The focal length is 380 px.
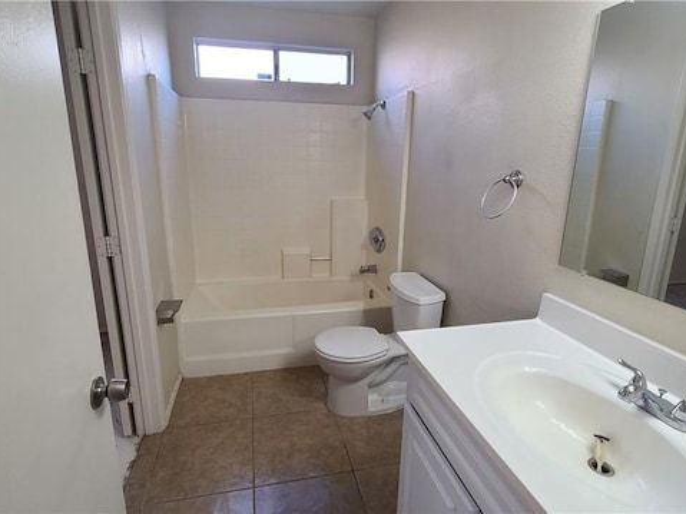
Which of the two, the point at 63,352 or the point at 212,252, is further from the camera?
the point at 212,252

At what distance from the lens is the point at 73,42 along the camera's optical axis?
4.43ft

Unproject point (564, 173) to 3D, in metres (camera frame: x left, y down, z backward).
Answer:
(-0.70, -0.26, -1.20)

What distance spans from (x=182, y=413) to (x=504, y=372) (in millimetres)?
1710

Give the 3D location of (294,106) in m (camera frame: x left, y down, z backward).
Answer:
(0.37, -1.14, -2.86)

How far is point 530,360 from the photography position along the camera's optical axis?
103 cm

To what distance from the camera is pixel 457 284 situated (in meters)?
1.83

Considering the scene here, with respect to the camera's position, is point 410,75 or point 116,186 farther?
point 410,75

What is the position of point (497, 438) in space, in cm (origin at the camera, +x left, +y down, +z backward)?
(-30, 35, -74)

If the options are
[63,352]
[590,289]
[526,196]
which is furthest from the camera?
[526,196]

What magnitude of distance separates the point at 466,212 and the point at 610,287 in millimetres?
731

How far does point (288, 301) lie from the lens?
3.09 metres

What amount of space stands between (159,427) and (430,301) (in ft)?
4.84

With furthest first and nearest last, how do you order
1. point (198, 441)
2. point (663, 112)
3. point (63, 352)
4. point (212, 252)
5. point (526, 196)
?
1. point (212, 252)
2. point (198, 441)
3. point (526, 196)
4. point (663, 112)
5. point (63, 352)

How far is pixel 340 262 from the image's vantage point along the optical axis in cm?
313

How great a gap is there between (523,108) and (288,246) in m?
2.11

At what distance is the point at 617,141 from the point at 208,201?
254 centimetres

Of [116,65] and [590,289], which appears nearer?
[590,289]

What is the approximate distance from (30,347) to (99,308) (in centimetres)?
260

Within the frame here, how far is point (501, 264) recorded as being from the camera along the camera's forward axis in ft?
4.94

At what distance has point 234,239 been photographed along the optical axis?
9.79ft

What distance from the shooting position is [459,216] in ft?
5.85

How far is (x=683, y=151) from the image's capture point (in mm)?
905
